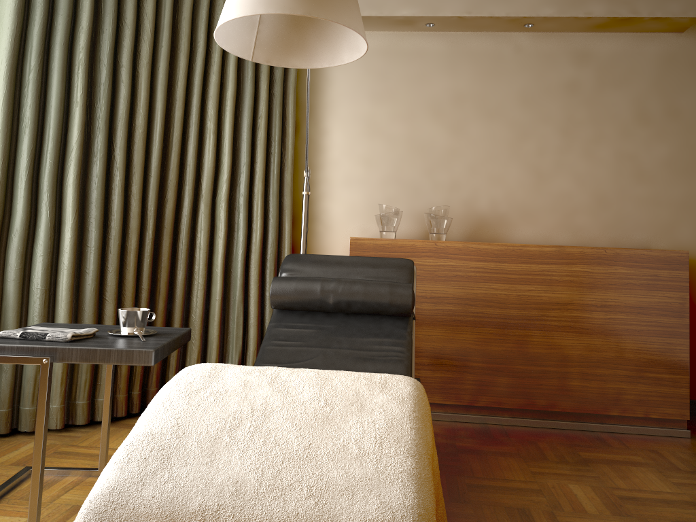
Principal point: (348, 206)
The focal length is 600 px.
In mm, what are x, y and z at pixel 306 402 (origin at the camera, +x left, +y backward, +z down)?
(90, -1289, 419)

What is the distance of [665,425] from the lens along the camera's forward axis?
2.91 m

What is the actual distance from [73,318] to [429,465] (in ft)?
6.69

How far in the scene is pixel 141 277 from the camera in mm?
2869

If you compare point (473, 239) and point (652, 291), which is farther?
point (473, 239)

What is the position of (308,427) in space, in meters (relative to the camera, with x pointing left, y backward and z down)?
(0.08, -1.21, 0.44)

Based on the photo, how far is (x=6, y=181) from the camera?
98.7 inches

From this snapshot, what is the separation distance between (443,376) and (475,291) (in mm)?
457

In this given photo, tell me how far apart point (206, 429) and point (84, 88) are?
6.48ft

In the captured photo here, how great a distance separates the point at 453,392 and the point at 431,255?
69 centimetres

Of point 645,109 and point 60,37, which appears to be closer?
point 60,37

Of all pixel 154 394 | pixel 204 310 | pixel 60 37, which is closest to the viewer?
pixel 60 37

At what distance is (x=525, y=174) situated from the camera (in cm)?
349

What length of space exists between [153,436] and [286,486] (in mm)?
303

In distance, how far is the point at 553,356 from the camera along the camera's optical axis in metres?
2.96

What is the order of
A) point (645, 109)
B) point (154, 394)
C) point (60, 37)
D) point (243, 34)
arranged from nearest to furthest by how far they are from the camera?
point (243, 34)
point (60, 37)
point (154, 394)
point (645, 109)

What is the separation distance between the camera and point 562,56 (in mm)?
3525

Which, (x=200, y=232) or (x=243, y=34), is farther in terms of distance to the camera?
(x=200, y=232)

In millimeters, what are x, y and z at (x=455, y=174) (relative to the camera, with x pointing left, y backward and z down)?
(-633, -3527, -192)

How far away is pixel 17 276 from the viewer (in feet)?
8.19

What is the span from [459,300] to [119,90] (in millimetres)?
1936

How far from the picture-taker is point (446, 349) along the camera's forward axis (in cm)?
301

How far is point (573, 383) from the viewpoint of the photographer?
294 cm
